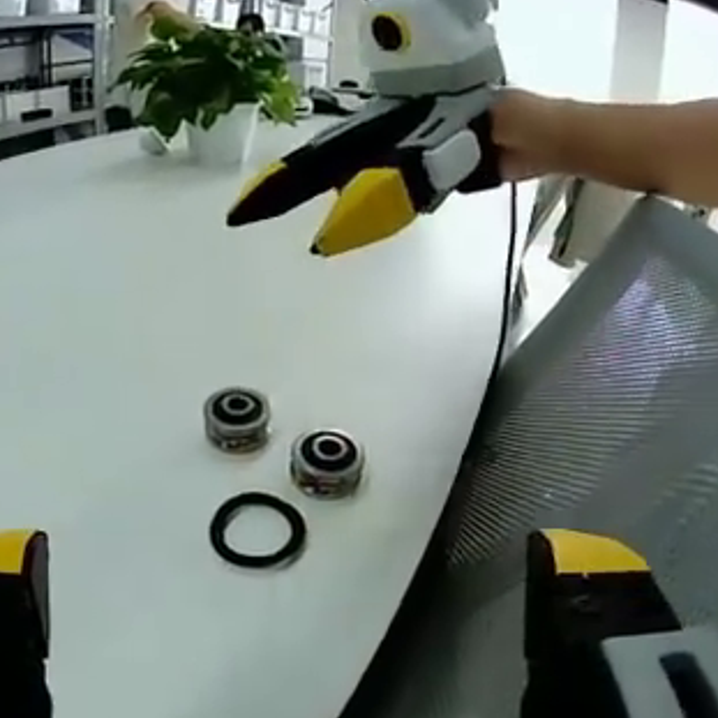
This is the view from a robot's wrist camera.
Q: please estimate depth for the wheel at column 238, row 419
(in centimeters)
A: about 28.5 cm
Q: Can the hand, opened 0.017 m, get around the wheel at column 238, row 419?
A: no
